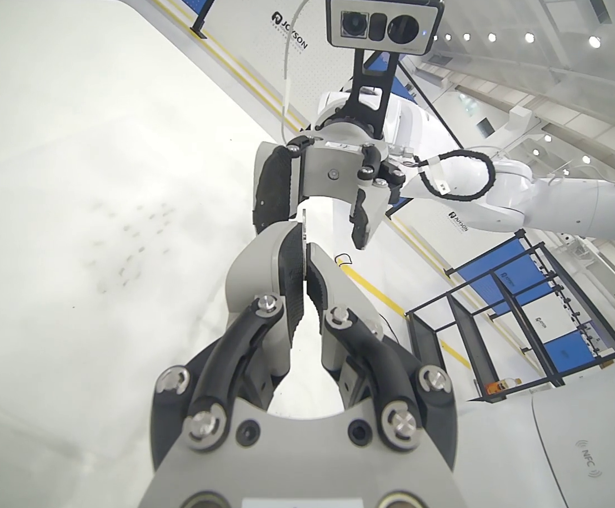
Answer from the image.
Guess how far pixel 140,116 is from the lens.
337 millimeters

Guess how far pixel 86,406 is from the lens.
165 millimeters

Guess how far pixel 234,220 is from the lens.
370 millimeters

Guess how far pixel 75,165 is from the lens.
238 millimeters

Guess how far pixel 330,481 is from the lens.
54 millimeters

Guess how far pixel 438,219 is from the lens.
3577 millimeters

